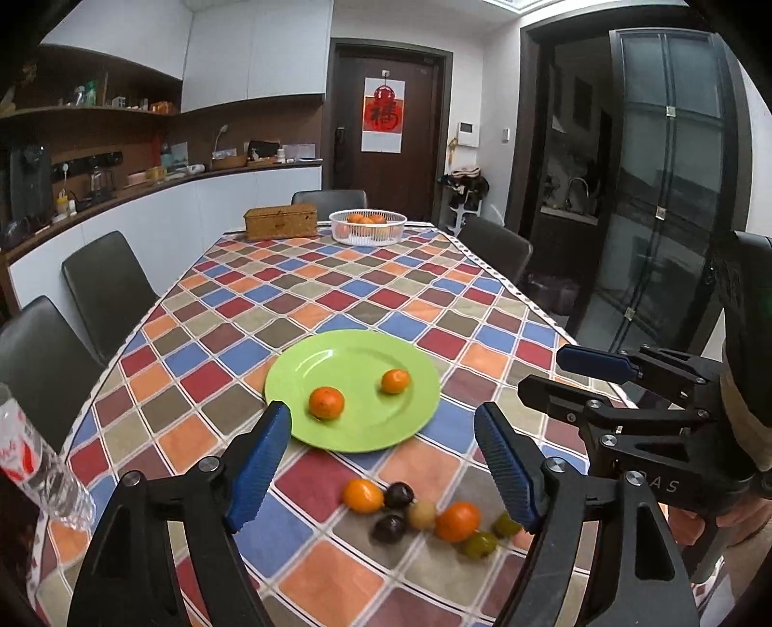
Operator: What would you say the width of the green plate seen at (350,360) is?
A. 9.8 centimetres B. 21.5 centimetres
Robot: B
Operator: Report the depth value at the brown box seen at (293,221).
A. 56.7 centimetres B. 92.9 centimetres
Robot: B
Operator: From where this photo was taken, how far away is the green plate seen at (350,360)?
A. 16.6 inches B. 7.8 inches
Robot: A
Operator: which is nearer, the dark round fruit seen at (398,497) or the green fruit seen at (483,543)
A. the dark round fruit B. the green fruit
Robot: B
